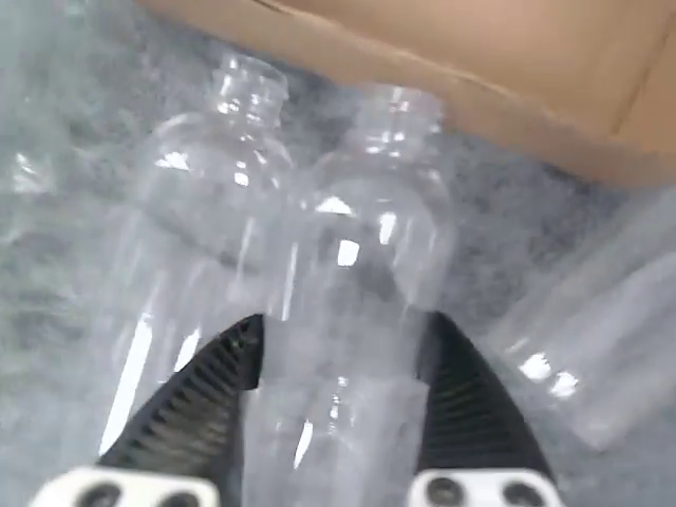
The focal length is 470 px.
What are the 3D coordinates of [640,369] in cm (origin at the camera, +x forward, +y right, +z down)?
(15.1, 9.3, 3.6)

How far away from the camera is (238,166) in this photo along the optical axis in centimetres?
13.7

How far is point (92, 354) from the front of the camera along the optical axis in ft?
0.523

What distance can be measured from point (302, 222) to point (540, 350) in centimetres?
8.5

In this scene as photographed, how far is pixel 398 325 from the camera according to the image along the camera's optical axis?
0.451ft

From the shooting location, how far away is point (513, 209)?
146 mm

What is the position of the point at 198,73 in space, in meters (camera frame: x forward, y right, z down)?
(0.146, -0.046, -0.055)

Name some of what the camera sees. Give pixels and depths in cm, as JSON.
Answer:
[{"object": "uncapped bottle", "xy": [363, 242], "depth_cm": 13.6}]

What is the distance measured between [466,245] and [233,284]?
0.072 metres

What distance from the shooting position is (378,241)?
13.6cm

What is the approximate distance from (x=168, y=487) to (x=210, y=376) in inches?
1.24

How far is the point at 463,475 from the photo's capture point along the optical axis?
3.05 inches

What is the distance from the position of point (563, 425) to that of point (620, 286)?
0.158 feet

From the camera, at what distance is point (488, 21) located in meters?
0.143

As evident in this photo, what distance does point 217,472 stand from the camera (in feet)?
0.266
